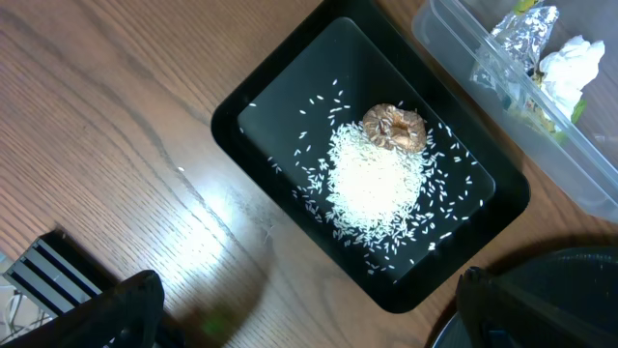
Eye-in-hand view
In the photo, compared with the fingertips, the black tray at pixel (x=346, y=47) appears higher.
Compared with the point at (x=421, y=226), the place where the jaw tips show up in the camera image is lower.
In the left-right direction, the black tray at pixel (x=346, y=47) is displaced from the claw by 3 cm right.
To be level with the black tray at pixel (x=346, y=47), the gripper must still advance 26 cm.
